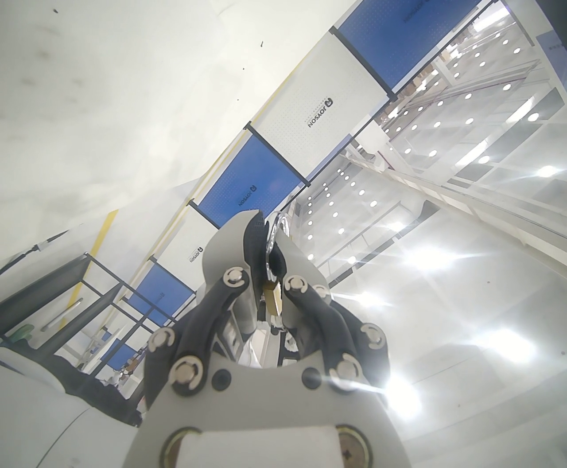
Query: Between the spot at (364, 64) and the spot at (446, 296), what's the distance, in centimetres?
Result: ~544.6 centimetres
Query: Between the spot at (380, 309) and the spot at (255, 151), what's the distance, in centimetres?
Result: ~548.0 centimetres
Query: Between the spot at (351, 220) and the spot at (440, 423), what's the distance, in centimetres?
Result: ~584.3 centimetres
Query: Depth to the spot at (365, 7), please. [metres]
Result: Depth: 2.231 metres.
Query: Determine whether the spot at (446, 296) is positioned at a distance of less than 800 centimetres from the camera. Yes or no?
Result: Yes.
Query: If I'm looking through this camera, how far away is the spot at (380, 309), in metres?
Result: Maybe 5.945 metres.
